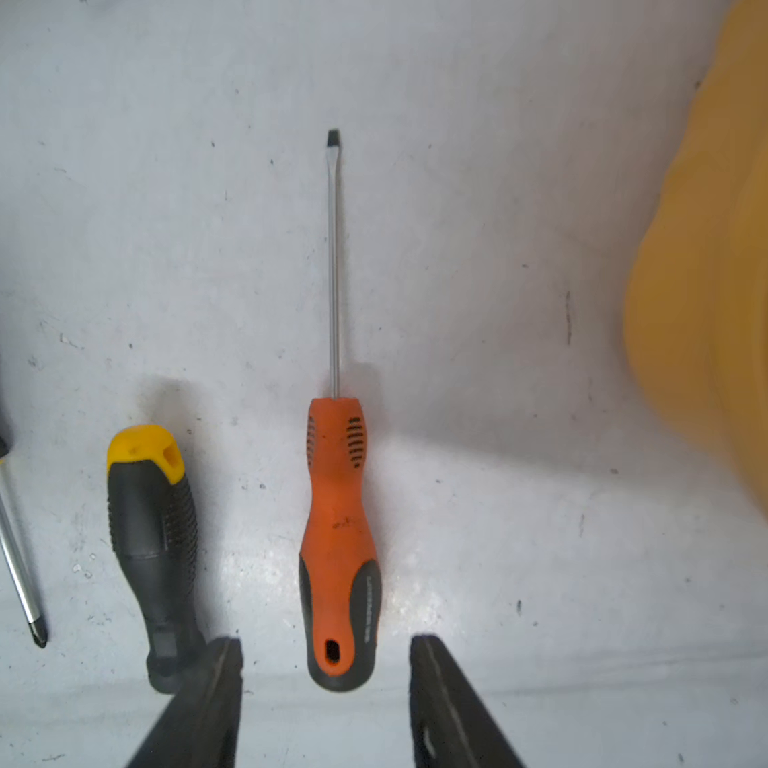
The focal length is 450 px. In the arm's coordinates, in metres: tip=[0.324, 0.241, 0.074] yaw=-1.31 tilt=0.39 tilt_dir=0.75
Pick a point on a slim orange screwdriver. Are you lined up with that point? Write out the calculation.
Slim orange screwdriver: pixel (339, 581)
Going straight down, the gripper lands at: (353, 575)
Offset right in the picture: about -0.004 m
Offset up in the picture: about -0.002 m
Picture right, in the arm's axes = (cos(yaw), sin(yaw)) = (cos(-1.31), sin(-1.31)) = (0.258, -0.966)
Picture up, in the arm's axes = (-sin(yaw), cos(yaw)) = (0.966, 0.258)
Move = offset right * picture right + offset up * picture up = -0.004 * (0.258, -0.966) + (-0.002) * (0.966, 0.258) = (-0.003, 0.003) m
Target = tip + move = (0.324, 0.241) + (-0.003, 0.003) = (0.321, 0.244) m
Distance to move = sqrt((-0.003)^2 + 0.003^2) = 0.004 m
Lined up (within 0.02 m)? 0.004 < 0.02, so yes
